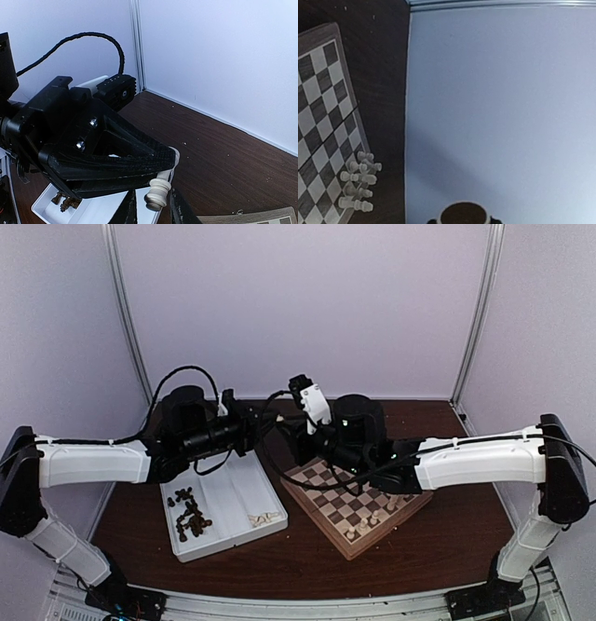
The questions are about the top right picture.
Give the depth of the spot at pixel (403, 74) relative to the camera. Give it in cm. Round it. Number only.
73
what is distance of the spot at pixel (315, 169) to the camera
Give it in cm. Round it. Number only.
34
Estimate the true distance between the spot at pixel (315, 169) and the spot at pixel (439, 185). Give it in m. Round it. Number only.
0.47
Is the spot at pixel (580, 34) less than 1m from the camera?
yes
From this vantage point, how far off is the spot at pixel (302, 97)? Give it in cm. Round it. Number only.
31
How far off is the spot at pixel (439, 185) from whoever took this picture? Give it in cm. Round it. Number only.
76
